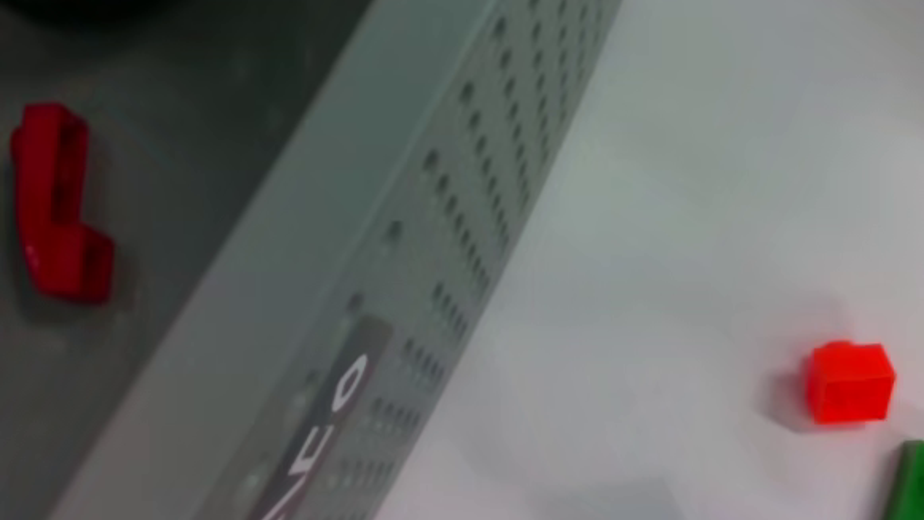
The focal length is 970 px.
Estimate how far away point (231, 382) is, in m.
0.078
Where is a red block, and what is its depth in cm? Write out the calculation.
Position in the image: (56, 201)
Endpoints: (35, 103), (79, 302)
Size in pixels = sqrt((79 - 35)^2 + (302 - 103)^2) = 204 px
Physical size ≈ 4.9 cm
Distance from the camera = focal length * physical size / size in pixels = 970 * 4.9 / 204 = 23.3 cm
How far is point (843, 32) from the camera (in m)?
0.251
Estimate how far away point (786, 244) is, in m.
0.235
